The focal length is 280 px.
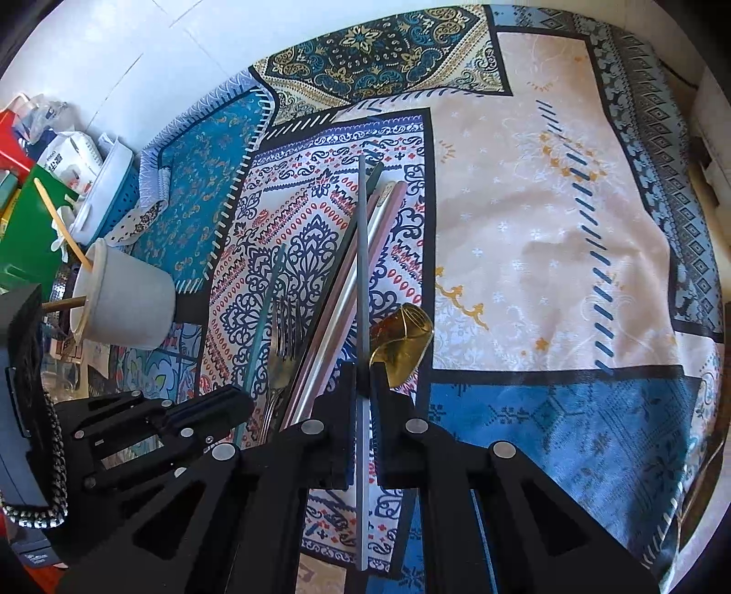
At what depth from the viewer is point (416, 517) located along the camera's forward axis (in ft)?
0.39

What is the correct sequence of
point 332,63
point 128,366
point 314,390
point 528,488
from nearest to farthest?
point 528,488
point 314,390
point 332,63
point 128,366

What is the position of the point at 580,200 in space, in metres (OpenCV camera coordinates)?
(0.139, -0.063, 0.127)

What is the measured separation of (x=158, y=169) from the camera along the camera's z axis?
30.3cm

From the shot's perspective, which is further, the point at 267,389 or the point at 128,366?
the point at 128,366

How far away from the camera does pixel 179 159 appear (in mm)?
323

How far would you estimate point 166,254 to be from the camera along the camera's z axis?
0.26 meters

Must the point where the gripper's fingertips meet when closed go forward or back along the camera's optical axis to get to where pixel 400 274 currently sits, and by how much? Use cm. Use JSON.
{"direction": "forward", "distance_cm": 2.5}

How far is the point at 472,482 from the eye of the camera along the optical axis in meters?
0.06

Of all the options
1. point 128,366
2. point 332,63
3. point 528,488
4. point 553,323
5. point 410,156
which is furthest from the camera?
point 128,366

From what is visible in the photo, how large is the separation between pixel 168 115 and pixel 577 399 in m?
0.53

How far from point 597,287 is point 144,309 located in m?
0.33

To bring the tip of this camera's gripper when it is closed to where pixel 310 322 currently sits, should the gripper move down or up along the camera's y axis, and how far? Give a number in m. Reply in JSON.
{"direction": "up", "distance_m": 0.024}

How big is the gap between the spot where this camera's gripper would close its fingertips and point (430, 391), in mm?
38

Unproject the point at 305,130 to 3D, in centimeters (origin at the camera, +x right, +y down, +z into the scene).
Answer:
(-4.8, -16.0, 22.6)

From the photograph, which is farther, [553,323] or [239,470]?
[553,323]

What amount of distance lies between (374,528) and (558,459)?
0.11 meters

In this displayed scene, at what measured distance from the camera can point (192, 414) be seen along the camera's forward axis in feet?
0.41

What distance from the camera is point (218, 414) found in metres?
0.13

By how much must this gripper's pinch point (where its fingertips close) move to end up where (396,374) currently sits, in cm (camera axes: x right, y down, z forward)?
(1.9, 0.1, 1.0)

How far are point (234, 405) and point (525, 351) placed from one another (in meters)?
0.16

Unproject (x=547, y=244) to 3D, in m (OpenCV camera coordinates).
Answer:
(0.107, -0.032, 0.131)

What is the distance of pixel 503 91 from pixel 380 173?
0.468 ft

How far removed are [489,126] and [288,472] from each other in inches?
8.93

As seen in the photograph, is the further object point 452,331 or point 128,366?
point 128,366

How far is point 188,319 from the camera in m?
0.22

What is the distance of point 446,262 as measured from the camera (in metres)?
0.15
